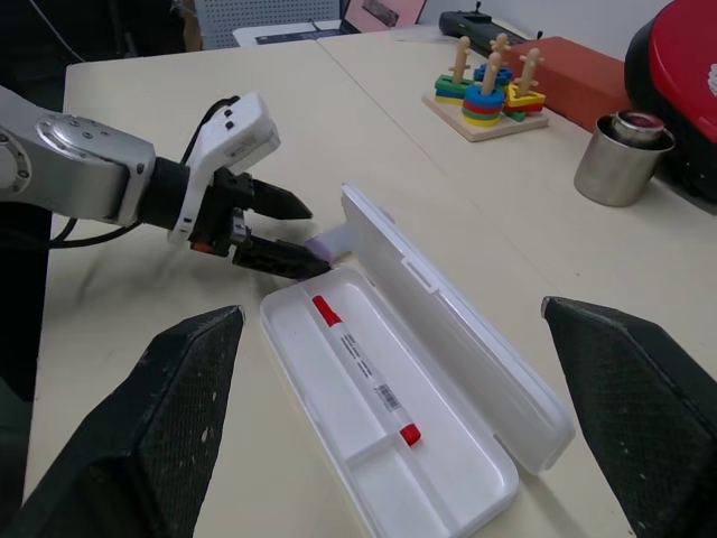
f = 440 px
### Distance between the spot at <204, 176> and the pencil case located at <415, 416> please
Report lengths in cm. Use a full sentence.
The direct distance between the spot at <204, 176> and the pencil case located at <415, 416> works out to 21.0 cm.

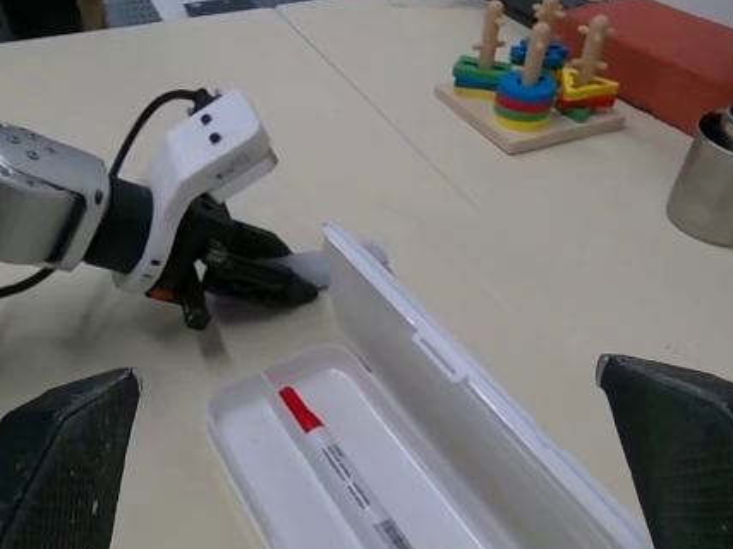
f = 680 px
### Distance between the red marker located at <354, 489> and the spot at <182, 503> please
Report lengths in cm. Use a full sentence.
The direct distance between the red marker located at <354, 489> and the spot at <182, 503> works out to 8.1 cm.

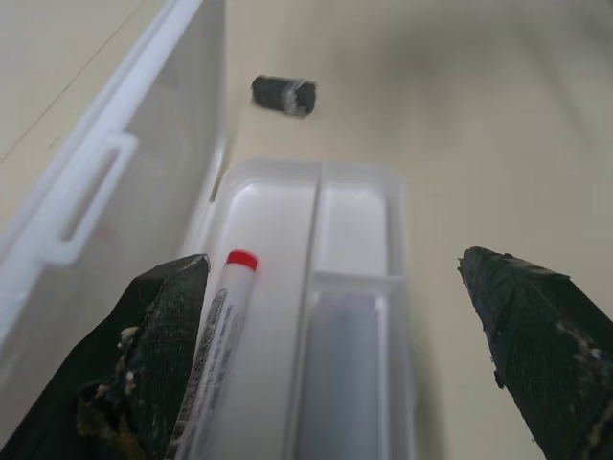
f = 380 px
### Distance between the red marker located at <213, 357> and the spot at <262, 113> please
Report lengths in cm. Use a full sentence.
The direct distance between the red marker located at <213, 357> and the spot at <262, 113> works out to 15.8 cm.

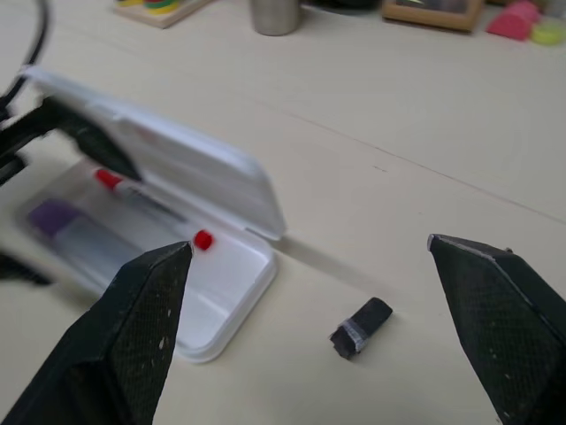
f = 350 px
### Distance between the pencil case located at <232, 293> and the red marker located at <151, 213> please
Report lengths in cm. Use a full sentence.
The direct distance between the pencil case located at <232, 293> and the red marker located at <151, 213> works out to 9.8 cm.

